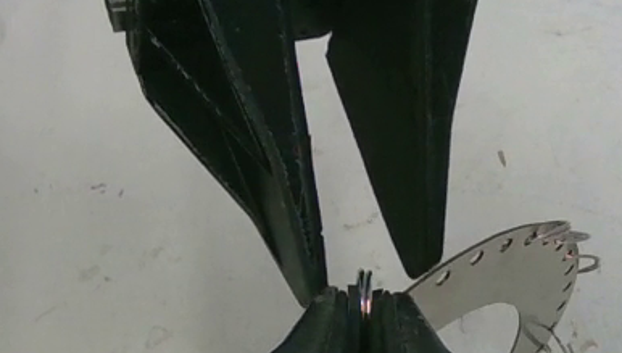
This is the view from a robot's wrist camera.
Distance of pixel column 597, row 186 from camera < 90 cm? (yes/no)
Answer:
Yes.
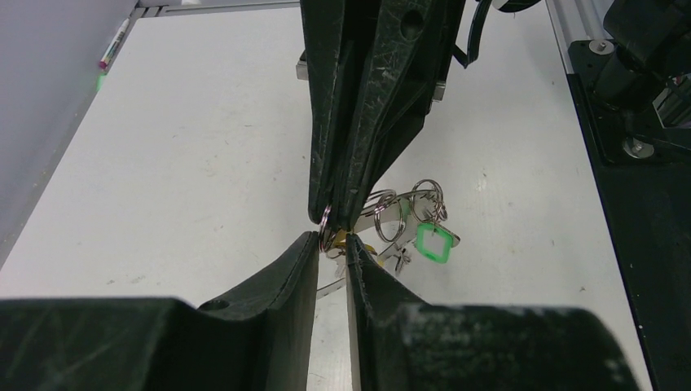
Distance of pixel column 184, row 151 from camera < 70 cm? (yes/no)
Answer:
Yes.
